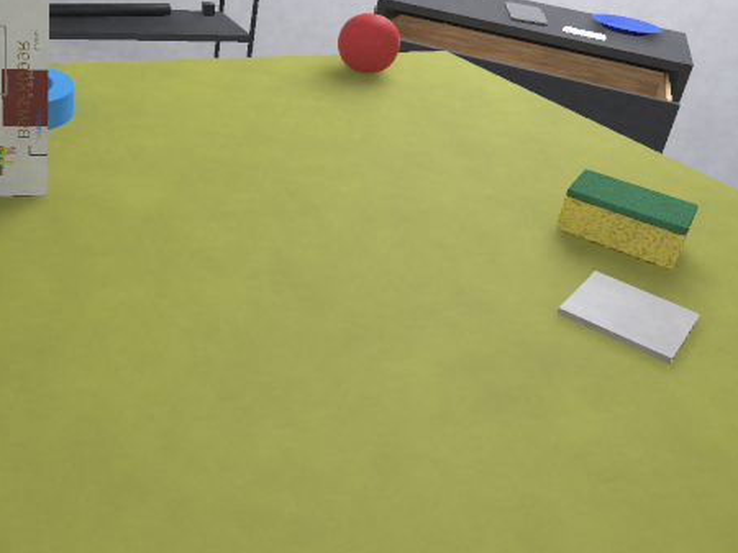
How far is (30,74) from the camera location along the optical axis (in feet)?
1.64

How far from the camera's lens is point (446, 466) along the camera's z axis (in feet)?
1.31

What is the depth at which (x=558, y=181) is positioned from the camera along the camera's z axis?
29.14 inches

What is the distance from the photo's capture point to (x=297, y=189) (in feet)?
2.06

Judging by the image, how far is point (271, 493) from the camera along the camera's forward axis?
36.3 cm

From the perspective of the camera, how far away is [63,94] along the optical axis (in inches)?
25.43

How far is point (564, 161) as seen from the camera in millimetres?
786

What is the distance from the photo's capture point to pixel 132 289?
1.548ft

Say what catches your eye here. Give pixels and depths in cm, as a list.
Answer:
- tile (630, 315): 54.9 cm
- sponge (627, 219): 62.5 cm
